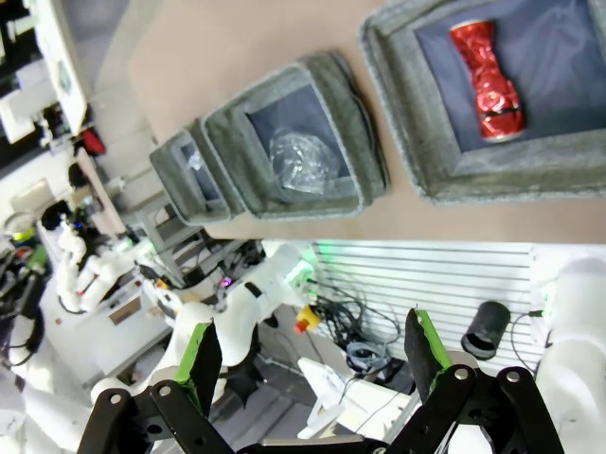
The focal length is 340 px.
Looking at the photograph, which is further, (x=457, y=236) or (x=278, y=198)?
(x=278, y=198)

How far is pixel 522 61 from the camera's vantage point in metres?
0.27

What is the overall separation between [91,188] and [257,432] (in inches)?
141.18

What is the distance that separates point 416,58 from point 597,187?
24.4 centimetres

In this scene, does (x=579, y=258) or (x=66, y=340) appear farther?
(x=66, y=340)

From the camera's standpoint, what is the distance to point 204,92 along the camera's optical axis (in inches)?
26.56

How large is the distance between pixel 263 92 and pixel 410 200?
29.5cm

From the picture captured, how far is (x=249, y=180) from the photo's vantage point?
66.0cm

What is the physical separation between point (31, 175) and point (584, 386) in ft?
20.91

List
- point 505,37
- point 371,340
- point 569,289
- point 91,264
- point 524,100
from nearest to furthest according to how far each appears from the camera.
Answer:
point 505,37 → point 524,100 → point 569,289 → point 371,340 → point 91,264

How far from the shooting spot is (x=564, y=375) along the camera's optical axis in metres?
0.32

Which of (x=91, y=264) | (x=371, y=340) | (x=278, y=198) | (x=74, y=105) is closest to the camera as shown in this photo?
(x=278, y=198)

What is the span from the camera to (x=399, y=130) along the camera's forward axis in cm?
35.6

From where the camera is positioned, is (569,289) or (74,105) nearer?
(569,289)

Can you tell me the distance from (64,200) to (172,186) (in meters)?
5.36

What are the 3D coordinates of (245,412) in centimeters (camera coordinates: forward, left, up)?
(424.0, 75.5, -238.8)

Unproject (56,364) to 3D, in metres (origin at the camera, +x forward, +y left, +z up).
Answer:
(3.954, 3.606, -1.893)

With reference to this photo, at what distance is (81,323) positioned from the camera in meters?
4.58

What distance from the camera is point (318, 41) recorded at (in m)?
0.44

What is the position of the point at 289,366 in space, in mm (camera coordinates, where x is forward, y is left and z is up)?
(4223, 158, -1665)

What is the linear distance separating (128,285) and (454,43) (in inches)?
176.35

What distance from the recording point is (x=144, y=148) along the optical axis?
137.09 inches

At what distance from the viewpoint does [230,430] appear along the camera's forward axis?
13.285 feet
